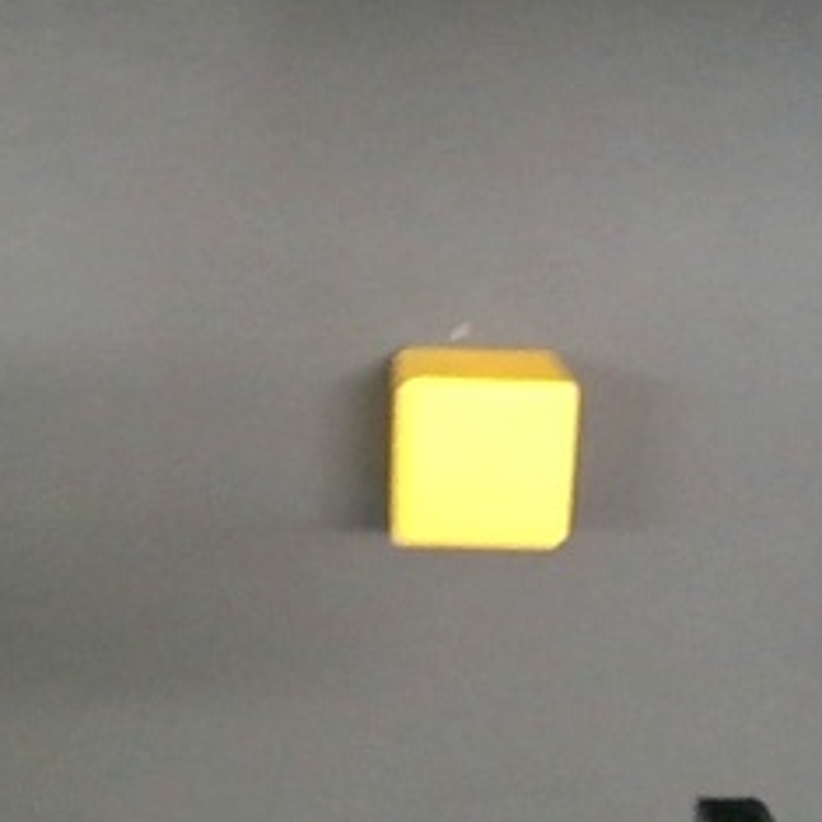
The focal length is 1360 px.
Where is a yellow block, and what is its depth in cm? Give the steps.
Location: (484, 417)
Edge pixels: (486, 351), (486, 547)
Span in the image = 547 - 351 = 196 px
Actual span ~ 5.9 cm
Distance from the camera = focal length * actual span / span in the image = 1360 * 5.9 / 196 = 40.9 cm
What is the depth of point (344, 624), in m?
0.452
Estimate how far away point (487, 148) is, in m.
0.422
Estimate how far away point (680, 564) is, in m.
0.450
